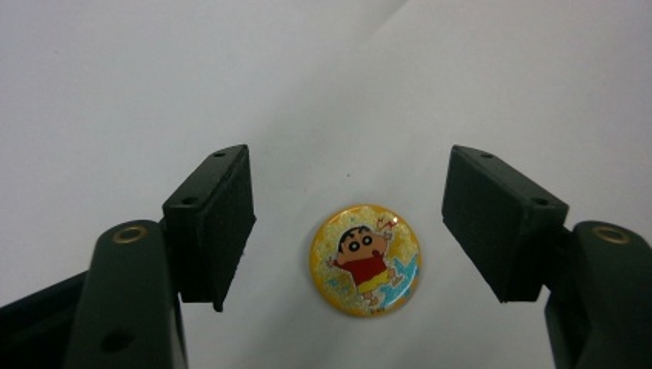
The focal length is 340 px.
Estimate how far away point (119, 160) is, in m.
0.155
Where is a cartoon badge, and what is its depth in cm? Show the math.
Position in the image: (365, 255)
Edges: (352, 208), (378, 313)
Size in the image = sqrt((378 - 352)^2 + (313 - 208)^2) = 108 px
Real size ≈ 4.3 cm
Depth = focal length * real size / size in the image = 340 * 4.3 / 108 = 13.5 cm
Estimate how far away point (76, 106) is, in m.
0.164
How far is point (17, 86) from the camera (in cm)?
16.8
